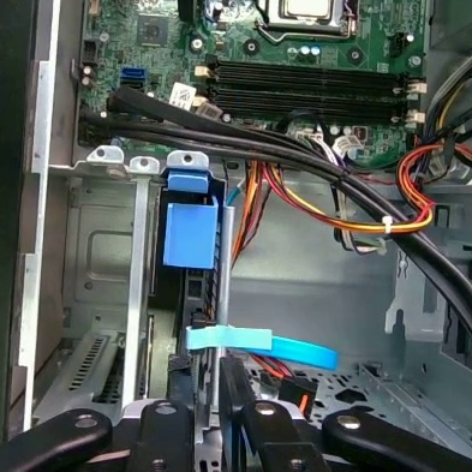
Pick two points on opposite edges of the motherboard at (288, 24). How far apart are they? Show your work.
Real size ≈ 24.4 cm
Edges: (86, 14), (425, 32)
Apparent size = √((425 - 86)² + (32 - 14)²) = 339 px
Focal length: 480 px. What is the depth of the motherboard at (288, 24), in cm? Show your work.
Depth = focal length · real size / apparent size = 480 · 24.4 / 339 = 34.5 cm
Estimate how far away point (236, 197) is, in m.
0.300
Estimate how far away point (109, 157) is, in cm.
19.5
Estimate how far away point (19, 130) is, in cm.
17.9
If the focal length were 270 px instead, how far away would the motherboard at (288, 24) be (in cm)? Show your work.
Depth = focal length · real size / apparent size = 270 · 24.4 / 339 = 19.4 cm
